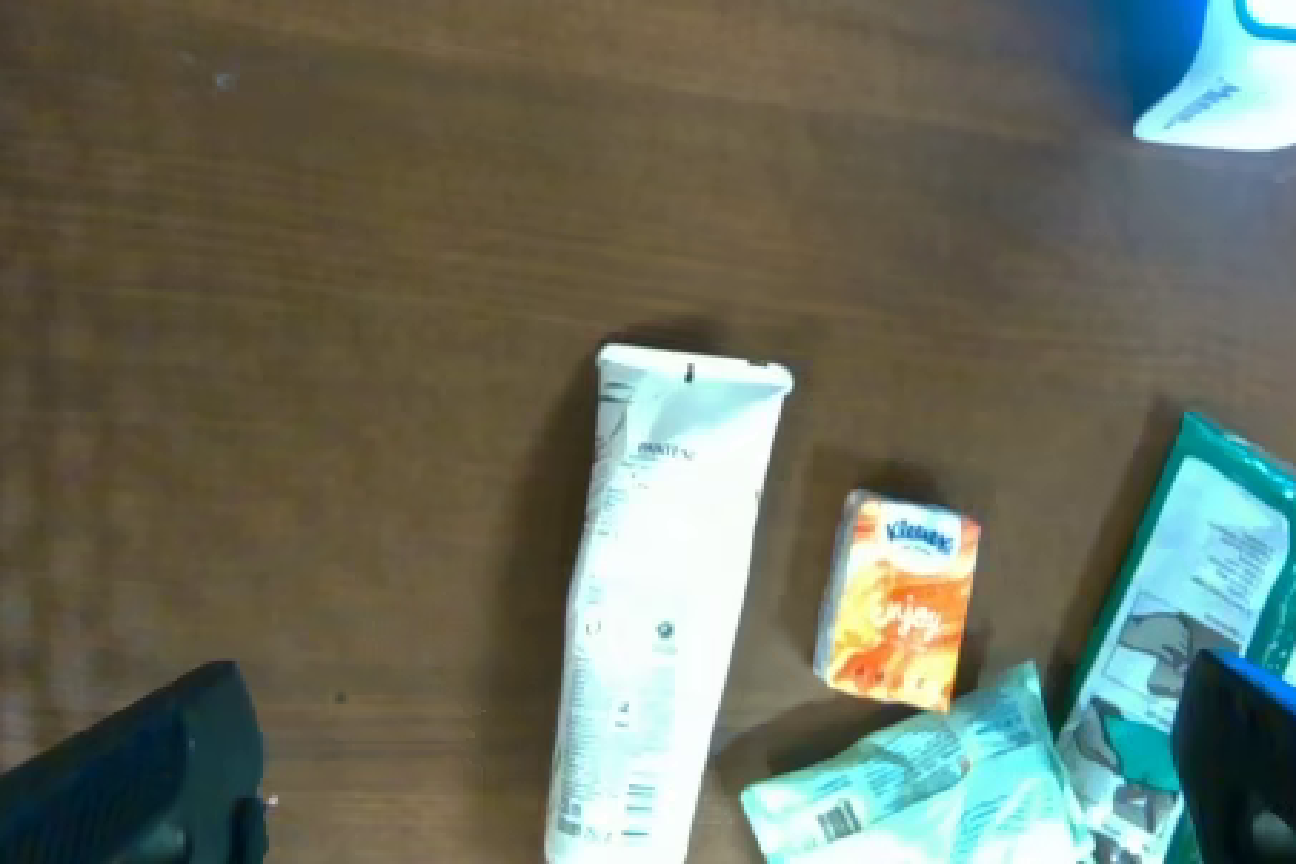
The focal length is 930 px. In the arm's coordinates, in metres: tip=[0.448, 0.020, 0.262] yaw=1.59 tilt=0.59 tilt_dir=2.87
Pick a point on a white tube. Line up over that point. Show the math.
White tube: pixel (685, 424)
Spot straight below the gripper: (591, 543)
Error right in the image: about 0.033 m
Error up in the image: about 0.042 m
Image right, in the arm's axes = (cos(yaw), sin(yaw)) = (cos(1.59), sin(1.59)) = (-0.019, 1.000)
Image up, in the arm's axes = (-sin(yaw), cos(yaw)) = (-1.000, -0.019)
Move = error right * image right + error up * image up = 0.033 * (-0.019, 1.000) + 0.042 * (-1.000, -0.019) = (-0.043, 0.032) m
New position = tip + move = (0.448, 0.020) + (-0.043, 0.032) = (0.405, 0.052) m
Length of the move = sqrt((-0.043)^2 + 0.032^2) = 0.054 m
Lined up already (within 0.02 m)? 0.054 >= 0.02, so no
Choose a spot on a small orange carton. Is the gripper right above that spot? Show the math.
Small orange carton: pixel (902, 579)
Spot straight below the gripper: (591, 543)
Error right in the image: about 0.118 m
Error up in the image: about -0.015 m
Image right, in the arm's axes = (cos(yaw), sin(yaw)) = (cos(1.59), sin(1.59)) = (-0.019, 1.000)
Image up, in the arm's axes = (-sin(yaw), cos(yaw)) = (-1.000, -0.019)
Move = error right * image right + error up * image up = 0.118 * (-0.019, 1.000) + (-0.015) * (-1.000, -0.019) = (0.013, 0.118) m
New position = tip + move = (0.448, 0.020) + (0.013, 0.118) = (0.461, 0.138) m
Length of the move = sqrt(0.013^2 + 0.118^2) = 0.119 m
Lined up (within 0.02 m)? 0.119 >= 0.02, so no
